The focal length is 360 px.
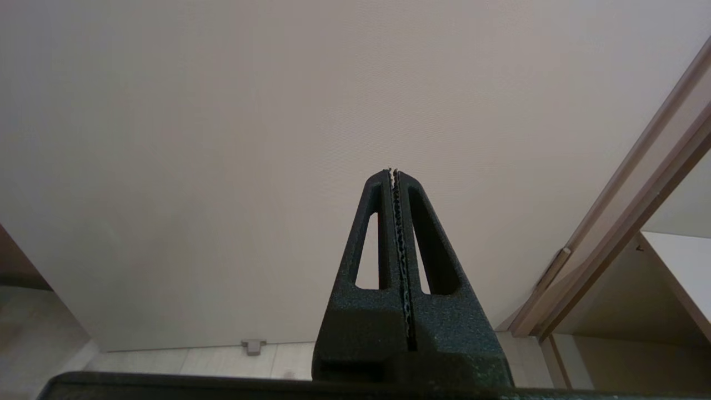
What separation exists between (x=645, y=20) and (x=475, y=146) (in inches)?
8.65

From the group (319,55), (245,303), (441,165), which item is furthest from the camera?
(245,303)

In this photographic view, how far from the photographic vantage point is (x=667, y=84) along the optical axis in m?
0.440

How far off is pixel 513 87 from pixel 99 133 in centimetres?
48.5

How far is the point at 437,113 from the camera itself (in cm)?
43.9

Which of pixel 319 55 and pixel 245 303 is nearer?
pixel 319 55

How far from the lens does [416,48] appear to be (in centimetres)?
38.4

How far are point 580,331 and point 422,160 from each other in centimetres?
58.9

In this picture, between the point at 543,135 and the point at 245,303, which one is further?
the point at 245,303

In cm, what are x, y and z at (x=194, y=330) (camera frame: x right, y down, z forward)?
(-33.7, 26.4, 73.0)

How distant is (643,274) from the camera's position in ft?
2.067

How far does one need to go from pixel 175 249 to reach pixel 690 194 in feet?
2.544

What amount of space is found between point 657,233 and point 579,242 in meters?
0.110

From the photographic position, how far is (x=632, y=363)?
29.14 inches

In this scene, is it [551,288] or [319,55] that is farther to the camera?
[551,288]

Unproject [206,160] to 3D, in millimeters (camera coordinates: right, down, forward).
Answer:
(-191, -51, 448)

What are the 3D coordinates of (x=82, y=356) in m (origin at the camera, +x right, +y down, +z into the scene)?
(-0.590, 0.332, 0.757)

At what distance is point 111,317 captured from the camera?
0.668 meters

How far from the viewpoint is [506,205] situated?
564 mm

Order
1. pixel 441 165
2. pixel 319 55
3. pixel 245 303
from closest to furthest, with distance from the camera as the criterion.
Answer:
1. pixel 319 55
2. pixel 441 165
3. pixel 245 303

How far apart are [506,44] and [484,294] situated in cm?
51.2

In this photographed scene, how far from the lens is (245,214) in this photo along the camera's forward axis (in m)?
0.519

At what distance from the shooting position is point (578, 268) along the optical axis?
0.663 meters
